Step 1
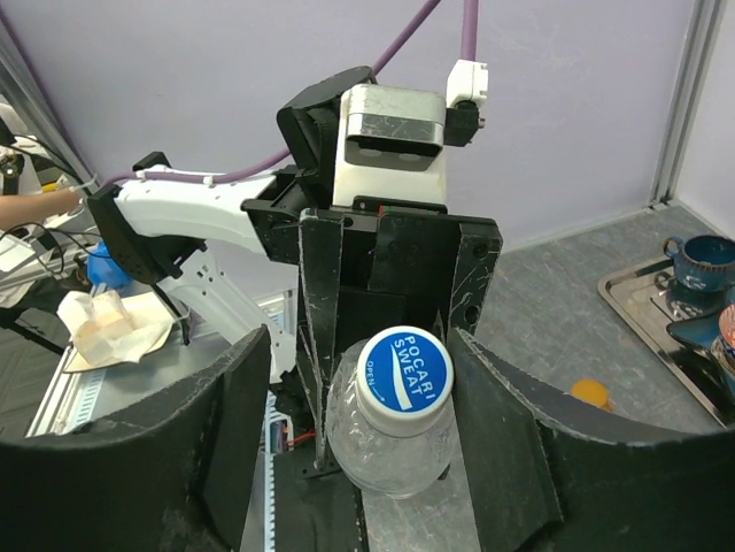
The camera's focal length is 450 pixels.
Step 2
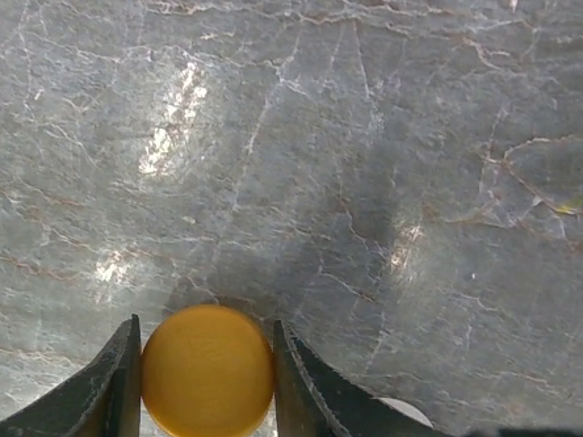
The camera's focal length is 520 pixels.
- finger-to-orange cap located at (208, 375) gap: 14 millimeters
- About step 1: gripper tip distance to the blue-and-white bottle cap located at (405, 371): 23 millimeters
